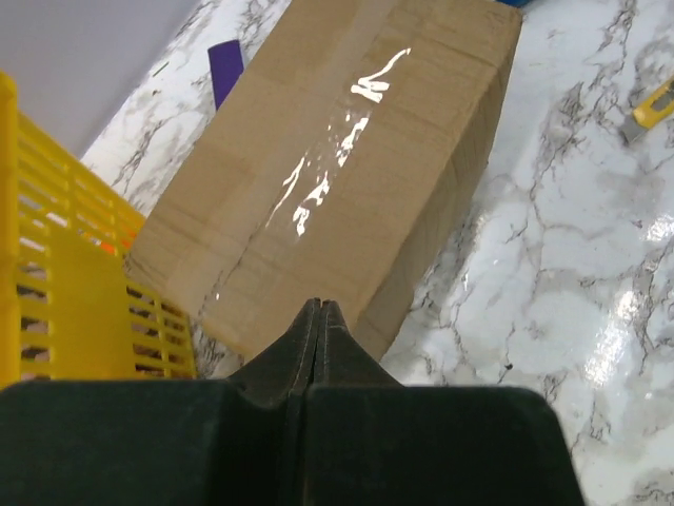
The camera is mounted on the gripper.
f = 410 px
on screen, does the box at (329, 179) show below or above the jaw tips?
Above
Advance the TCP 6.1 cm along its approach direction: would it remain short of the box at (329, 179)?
Yep
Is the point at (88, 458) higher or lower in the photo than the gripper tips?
Lower
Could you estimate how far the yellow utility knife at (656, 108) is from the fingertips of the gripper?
40.3 cm
